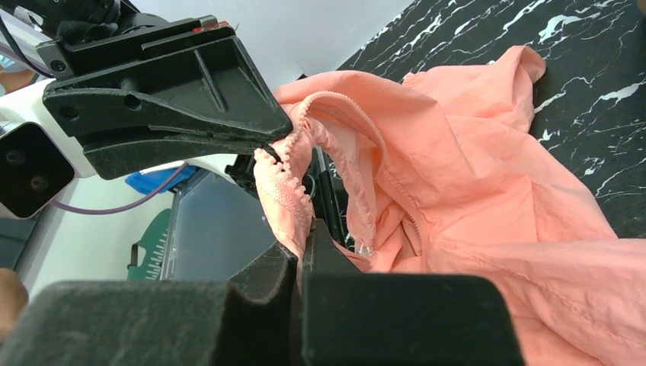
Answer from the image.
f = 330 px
What depth would a depth sensor at the camera report for pixel (614, 97)? Answer in millimeters. Leave out the unit. -> 315
As seen in the photo, which lies farther from the camera: pixel (81, 331) or pixel (110, 223)? -> pixel (110, 223)
Is it the case that pixel (232, 39) lies farther from the camera than pixel (468, 48)? True or false? -> false
Relative to the camera, is pixel (318, 133) farther off than pixel (570, 33)? True or false? -> false
